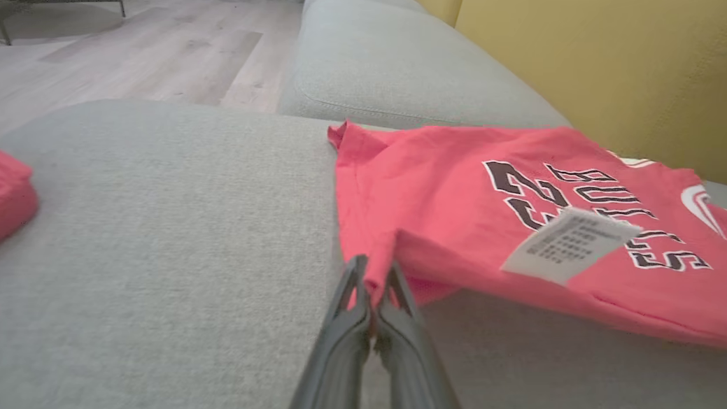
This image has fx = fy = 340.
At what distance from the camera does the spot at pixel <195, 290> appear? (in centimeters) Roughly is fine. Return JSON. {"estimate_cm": 18}
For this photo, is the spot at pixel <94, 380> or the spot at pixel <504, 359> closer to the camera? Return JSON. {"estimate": "spot at pixel <94, 380>"}
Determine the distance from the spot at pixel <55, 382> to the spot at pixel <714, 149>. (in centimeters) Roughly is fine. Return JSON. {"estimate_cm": 87}
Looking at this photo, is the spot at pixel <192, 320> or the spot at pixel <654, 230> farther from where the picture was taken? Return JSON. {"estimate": "spot at pixel <654, 230>"}
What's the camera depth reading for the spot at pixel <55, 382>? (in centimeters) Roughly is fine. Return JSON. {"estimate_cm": 13}
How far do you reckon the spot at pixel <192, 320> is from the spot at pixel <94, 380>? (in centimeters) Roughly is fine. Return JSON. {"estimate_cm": 4}
